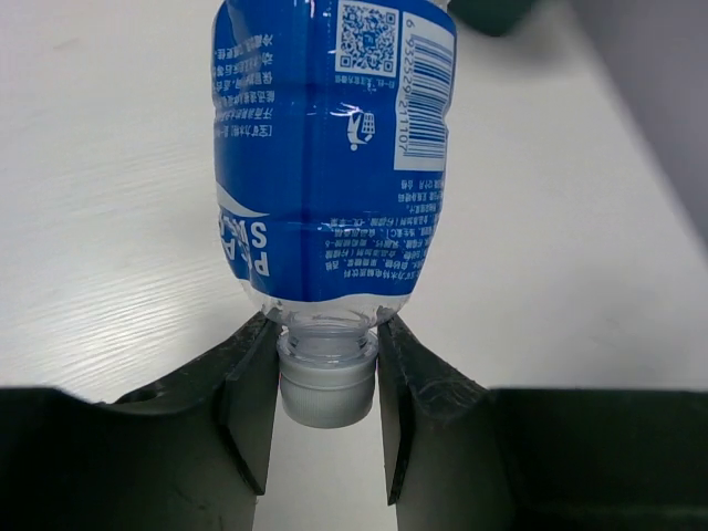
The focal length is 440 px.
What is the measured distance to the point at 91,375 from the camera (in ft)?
0.864

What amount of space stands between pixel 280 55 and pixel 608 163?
519mm

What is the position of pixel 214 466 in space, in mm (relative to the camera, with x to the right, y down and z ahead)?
(-21, 32, 70)

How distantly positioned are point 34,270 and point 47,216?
3.7 centimetres

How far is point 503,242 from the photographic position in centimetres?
40.7

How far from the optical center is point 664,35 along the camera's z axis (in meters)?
0.546

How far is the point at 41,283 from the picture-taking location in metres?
0.267

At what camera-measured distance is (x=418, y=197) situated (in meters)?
0.104

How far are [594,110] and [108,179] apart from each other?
525 millimetres

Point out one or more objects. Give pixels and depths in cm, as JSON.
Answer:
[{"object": "blue-labelled bottle", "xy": [332, 166], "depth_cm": 9.6}]

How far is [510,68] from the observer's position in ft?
1.577

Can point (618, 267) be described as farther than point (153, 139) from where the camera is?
Yes

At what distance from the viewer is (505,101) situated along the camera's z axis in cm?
46.2

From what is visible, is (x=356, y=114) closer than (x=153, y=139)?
Yes

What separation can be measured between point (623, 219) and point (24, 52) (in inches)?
22.40

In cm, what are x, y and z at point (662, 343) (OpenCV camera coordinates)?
(32.7, 7.6, 44.3)

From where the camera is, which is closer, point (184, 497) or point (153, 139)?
point (184, 497)

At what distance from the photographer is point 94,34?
322 millimetres
